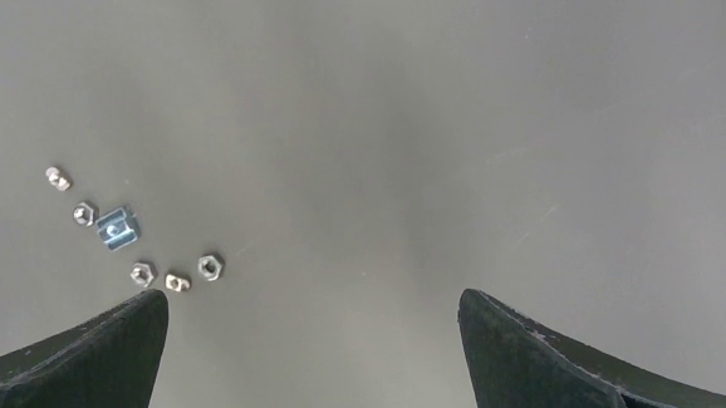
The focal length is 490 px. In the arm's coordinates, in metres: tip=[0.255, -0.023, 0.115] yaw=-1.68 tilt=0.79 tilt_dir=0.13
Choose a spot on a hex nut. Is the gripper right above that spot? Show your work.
Hex nut: pixel (86, 212)
Where the gripper would land: (362, 251)
Gap right in the image ≈ -0.159 m
Gap up in the image ≈ 0.016 m
Image right, in the arm's axes = (cos(yaw), sin(yaw)) = (cos(-1.68), sin(-1.68)) = (-0.109, -0.994)
Image up, in the arm's axes = (-sin(yaw), cos(yaw)) = (0.994, -0.109)
Move = gap right × image right + gap up × image up = -0.159 × (-0.109, -0.994) + 0.016 × (0.994, -0.109) = (0.033, 0.156) m
Goal = tip + move = (0.255, -0.023) + (0.033, 0.156) = (0.288, 0.133) m
Length of the move = √(0.033² + 0.156²) = 0.159 m
Lined up (within 0.02 m)? 0.159 ≥ 0.02, so no
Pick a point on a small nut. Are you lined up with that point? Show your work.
Small nut: pixel (211, 265)
Where the gripper would land: (362, 251)
Gap right in the image ≈ -0.082 m
Gap up in the image ≈ -0.011 m
Image right, in the arm's axes = (cos(yaw), sin(yaw)) = (cos(-1.68), sin(-1.68)) = (-0.109, -0.994)
Image up, in the arm's axes = (-sin(yaw), cos(yaw)) = (0.994, -0.109)
Move = gap right × image right + gap up × image up = -0.082 × (-0.109, -0.994) + (-0.011) × (0.994, -0.109) = (-0.002, 0.083) m
Goal = tip + move = (0.255, -0.023) + (-0.002, 0.083) = (0.253, 0.060) m
Length of the move = √((-0.002)² + 0.083²) = 0.083 m
Lined up (within 0.02 m)? 0.083 ≥ 0.02, so no
